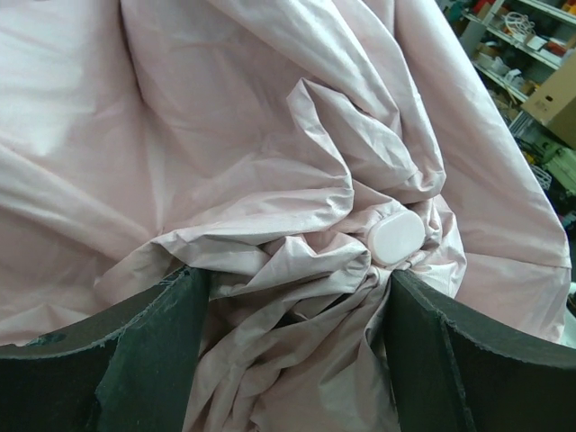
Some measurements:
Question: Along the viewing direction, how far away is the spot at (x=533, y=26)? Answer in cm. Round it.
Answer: around 411 centimetres

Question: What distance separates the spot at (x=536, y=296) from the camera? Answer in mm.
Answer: around 167 millimetres

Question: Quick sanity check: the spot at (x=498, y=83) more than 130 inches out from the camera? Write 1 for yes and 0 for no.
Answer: 1

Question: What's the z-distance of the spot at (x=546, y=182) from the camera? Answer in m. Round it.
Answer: around 3.65 metres

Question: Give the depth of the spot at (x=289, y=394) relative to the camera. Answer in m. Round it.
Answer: around 0.13 metres

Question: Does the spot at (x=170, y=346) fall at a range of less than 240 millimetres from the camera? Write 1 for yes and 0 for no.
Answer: 1

